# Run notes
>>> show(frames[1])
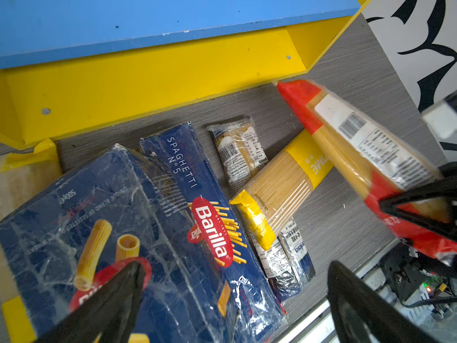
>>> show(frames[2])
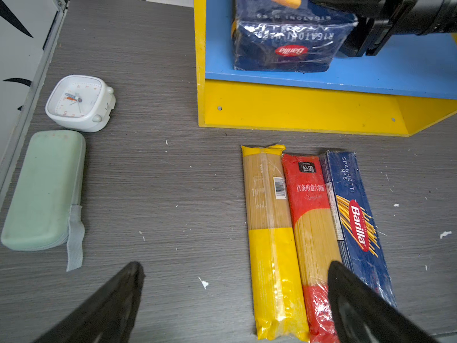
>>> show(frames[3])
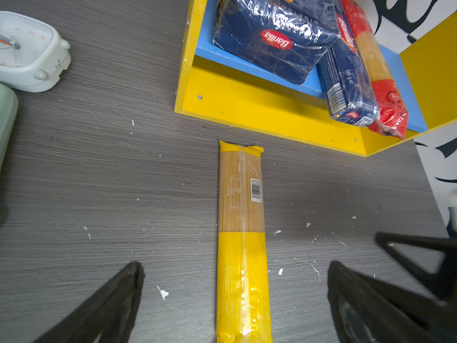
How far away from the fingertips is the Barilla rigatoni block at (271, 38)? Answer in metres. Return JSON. {"result_m": 0.224}
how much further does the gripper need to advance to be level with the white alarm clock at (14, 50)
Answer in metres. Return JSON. {"result_m": 0.226}
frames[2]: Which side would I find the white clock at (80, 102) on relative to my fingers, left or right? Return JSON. {"result": "left"}
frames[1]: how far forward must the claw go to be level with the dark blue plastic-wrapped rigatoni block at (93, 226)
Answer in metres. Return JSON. {"result_m": 0.072}
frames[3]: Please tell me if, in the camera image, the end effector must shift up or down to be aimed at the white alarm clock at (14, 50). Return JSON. {"result": "up"}
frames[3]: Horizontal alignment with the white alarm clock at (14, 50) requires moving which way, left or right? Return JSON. {"result": "left"}
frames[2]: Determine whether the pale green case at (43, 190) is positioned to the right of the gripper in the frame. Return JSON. {"result": false}
